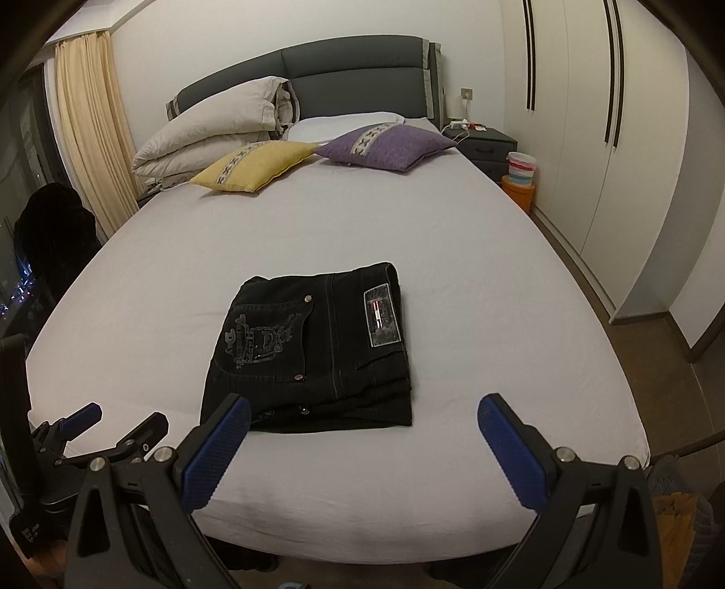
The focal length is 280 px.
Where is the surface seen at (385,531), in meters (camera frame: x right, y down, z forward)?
(0.028, 0.259, 0.263)

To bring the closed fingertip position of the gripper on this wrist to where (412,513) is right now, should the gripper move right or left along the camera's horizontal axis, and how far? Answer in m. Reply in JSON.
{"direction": "right", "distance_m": 0.059}

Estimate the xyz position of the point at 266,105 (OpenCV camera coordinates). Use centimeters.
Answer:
(-60.8, -132.4, 134.9)

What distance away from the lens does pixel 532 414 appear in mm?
331

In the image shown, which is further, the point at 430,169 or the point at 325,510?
the point at 430,169

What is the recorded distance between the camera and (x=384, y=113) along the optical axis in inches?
66.41

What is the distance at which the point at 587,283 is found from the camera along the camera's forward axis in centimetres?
120.7

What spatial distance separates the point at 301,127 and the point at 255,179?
94.3cm

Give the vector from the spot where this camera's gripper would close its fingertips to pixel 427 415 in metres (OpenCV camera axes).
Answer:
(0.088, 0.101, 0.232)

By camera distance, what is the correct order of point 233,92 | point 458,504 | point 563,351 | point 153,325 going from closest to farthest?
point 458,504
point 563,351
point 153,325
point 233,92

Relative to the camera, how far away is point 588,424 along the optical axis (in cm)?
29.5

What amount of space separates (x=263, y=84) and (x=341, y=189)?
51.20 inches

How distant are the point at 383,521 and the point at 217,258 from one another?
29.39 inches

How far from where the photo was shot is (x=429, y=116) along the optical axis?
5.738 ft

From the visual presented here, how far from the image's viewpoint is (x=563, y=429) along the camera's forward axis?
0.992 feet

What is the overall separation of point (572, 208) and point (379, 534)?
1808mm

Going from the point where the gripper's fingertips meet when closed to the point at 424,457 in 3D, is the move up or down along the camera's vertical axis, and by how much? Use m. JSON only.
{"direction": "down", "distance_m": 0.146}

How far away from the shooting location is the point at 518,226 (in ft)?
2.207

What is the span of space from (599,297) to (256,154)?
1.863m

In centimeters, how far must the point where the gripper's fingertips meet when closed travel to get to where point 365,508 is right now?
25.5

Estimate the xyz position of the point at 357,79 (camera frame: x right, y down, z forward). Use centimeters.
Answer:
(-3.6, -178.0, 158.9)

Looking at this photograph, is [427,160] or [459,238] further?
[427,160]

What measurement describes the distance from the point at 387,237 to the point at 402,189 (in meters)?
0.324

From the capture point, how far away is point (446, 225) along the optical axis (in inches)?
27.31

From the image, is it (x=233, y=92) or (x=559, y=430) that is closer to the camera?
(x=559, y=430)

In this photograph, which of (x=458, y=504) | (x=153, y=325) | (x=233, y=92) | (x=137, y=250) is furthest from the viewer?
(x=233, y=92)

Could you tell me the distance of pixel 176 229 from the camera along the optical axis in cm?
95.4
